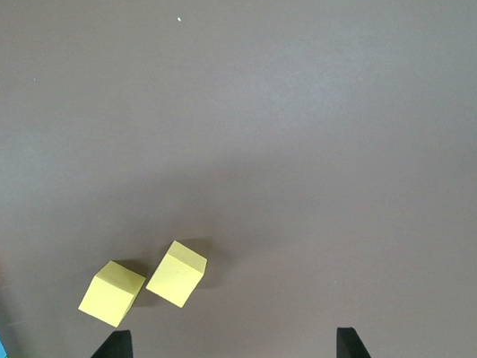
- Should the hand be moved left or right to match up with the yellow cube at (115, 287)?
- Left
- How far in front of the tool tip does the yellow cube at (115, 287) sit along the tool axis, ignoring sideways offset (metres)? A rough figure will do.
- 0.32m
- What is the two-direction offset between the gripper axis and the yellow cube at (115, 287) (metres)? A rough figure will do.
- Left by 0.19m; down by 0.09m
